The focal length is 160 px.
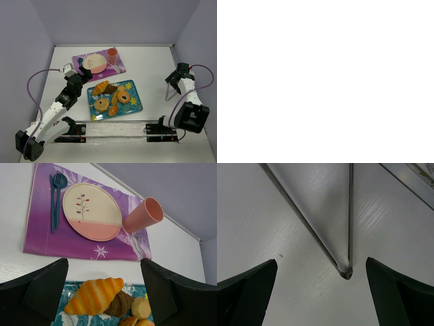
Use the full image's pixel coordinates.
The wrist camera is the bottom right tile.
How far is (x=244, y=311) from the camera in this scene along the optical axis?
0.301 feet

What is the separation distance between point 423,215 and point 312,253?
6.95 inches

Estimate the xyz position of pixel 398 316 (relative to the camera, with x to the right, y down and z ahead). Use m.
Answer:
(0.040, 0.039, 0.085)

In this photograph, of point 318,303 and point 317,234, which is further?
point 318,303

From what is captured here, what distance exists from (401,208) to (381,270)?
153mm

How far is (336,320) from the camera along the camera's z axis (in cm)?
29.3

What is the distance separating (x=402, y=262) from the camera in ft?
0.822

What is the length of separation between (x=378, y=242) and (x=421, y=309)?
0.185 metres

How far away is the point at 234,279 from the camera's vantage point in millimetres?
96

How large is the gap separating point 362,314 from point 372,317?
0.065 ft

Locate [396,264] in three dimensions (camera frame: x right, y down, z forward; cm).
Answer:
(11.5, 3.3, 25.2)

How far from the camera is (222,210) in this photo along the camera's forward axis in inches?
9.16

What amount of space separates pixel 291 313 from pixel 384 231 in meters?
0.221

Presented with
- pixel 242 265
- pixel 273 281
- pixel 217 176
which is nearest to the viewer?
pixel 273 281

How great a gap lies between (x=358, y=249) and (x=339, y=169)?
0.120 metres

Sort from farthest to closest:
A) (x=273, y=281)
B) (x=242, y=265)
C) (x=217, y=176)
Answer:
1. (x=242, y=265)
2. (x=217, y=176)
3. (x=273, y=281)

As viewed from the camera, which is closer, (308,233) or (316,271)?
(308,233)

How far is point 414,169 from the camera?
207 mm

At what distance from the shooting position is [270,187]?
0.220 metres

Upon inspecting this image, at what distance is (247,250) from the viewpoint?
25.2 cm

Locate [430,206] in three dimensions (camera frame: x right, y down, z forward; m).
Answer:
(0.152, -0.055, 0.222)

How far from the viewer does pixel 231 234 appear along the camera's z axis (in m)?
0.244

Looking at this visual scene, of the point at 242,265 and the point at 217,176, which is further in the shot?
the point at 242,265
